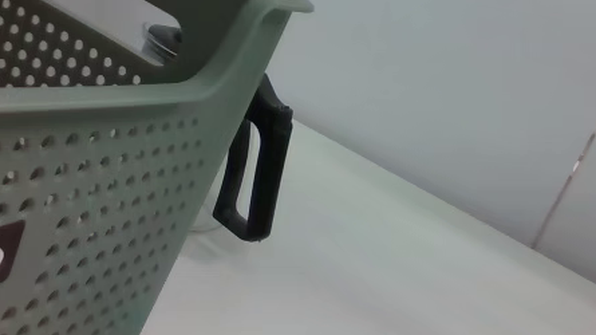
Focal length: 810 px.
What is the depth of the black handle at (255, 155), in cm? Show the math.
Physical size ≈ 10.4 cm
Edges: (238, 238), (270, 83)
Apparent size = √((270 - 238)² + (238 - 83)²) = 158 px
Distance from the camera = focal length · physical size / apparent size = 810 · 10.4 / 158 = 53.3 cm
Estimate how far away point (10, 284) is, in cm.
24.9
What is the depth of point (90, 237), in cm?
28.3
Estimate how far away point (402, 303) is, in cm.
59.8
